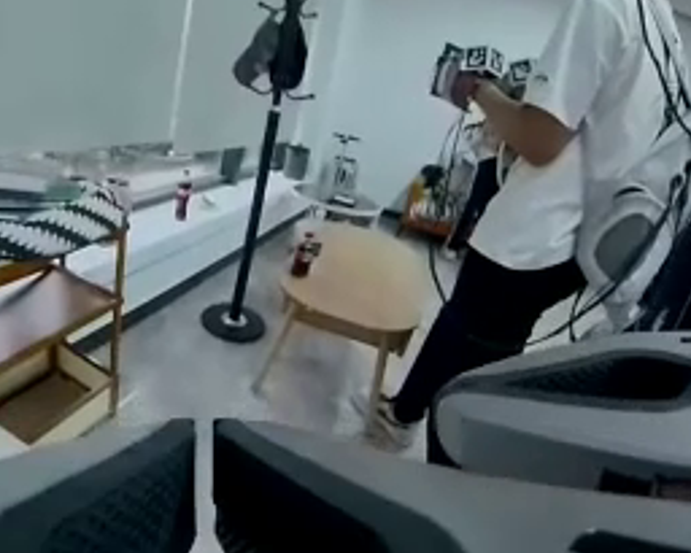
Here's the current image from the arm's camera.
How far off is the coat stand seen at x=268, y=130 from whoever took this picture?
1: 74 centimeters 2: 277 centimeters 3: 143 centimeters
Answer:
3
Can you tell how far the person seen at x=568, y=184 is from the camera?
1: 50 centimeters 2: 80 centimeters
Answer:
2
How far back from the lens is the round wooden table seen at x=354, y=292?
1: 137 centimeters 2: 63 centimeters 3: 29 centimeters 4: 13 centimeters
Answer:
1
